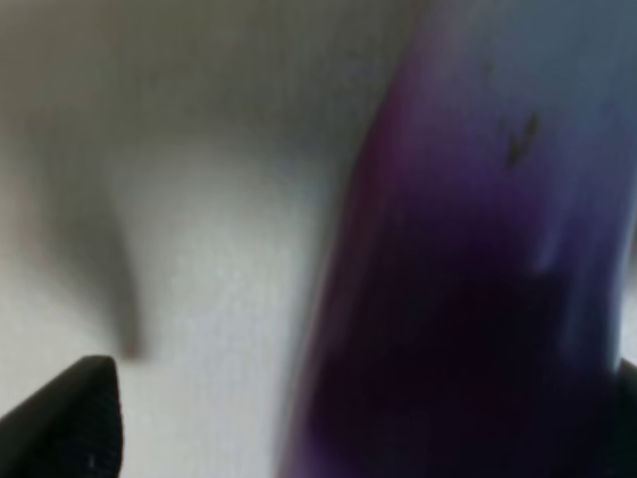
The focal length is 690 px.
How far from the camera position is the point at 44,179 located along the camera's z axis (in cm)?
11.4

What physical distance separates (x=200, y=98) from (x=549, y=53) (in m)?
0.053

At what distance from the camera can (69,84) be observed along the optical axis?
106 mm

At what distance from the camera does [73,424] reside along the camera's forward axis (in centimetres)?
10.1

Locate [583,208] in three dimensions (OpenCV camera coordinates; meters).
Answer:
(0.043, -0.005, 0.112)

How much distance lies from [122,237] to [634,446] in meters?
0.087

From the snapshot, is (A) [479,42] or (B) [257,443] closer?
(A) [479,42]

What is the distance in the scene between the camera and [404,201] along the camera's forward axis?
112 mm

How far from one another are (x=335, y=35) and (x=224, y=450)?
0.284 feet

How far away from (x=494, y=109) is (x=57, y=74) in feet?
0.219

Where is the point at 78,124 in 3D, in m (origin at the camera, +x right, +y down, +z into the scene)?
(-0.038, -0.018, 0.109)

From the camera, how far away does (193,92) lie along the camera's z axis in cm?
10.7

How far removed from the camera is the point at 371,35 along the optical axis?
0.103 meters

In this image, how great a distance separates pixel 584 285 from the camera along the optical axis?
0.117 meters

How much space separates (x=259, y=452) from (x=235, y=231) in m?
0.051

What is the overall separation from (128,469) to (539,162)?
3.99 inches

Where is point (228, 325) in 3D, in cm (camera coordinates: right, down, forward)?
(-1.7, 1.6, 12.7)

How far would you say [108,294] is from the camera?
12.5 centimetres

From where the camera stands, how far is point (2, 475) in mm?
85
